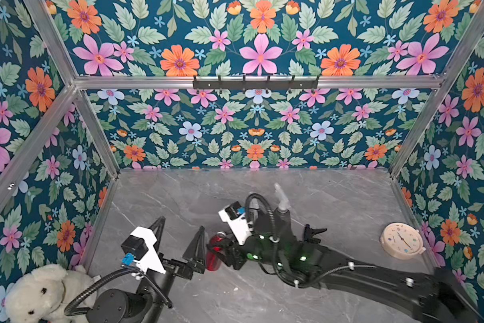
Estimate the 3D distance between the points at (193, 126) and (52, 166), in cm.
48.3
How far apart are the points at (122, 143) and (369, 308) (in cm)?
105.2
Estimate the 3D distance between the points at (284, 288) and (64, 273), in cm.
62.5
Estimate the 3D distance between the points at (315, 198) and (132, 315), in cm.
85.7
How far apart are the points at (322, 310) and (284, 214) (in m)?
0.306
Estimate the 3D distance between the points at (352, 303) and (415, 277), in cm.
46.1
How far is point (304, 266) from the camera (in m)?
0.584
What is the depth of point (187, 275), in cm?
54.4
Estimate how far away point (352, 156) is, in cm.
122.5
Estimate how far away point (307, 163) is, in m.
1.249
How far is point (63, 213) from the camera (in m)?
0.947
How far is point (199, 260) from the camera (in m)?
0.551
